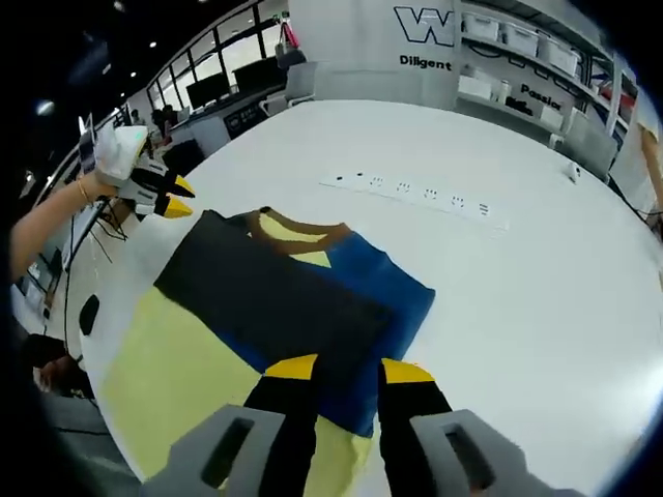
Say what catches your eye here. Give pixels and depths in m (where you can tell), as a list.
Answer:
- white power strip [414, 194]: 0.299 m
- yellow template [171, 361]: 0.173 m
- table [539, 300]

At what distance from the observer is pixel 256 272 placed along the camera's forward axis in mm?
228

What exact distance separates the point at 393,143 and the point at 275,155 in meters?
0.260

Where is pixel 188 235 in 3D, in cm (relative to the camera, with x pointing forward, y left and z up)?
(28.6, 25.5, 3.9)

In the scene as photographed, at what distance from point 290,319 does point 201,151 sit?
97.30 inches

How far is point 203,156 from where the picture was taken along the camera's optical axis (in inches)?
71.46

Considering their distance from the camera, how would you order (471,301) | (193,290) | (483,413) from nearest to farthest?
(483,413) < (471,301) < (193,290)

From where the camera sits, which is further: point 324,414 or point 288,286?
point 288,286

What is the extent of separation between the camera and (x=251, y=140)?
21.04 inches

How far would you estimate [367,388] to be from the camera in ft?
0.471

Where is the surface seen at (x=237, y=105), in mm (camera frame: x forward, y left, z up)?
(1473, 1000, 1443)

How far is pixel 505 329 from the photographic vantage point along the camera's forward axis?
0.168 meters

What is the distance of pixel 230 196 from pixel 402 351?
1.226 feet

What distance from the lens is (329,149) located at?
1.357 feet

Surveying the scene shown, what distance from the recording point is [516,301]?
0.182 meters

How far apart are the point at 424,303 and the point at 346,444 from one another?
0.143m

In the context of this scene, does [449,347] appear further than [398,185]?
No

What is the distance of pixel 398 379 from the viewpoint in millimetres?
84
